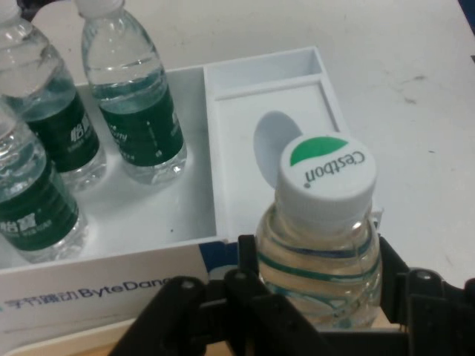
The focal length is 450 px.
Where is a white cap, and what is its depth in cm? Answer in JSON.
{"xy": [327, 170], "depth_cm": 14.6}
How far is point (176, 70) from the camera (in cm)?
41.3
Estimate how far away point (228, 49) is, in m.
0.565
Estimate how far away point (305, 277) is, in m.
0.160
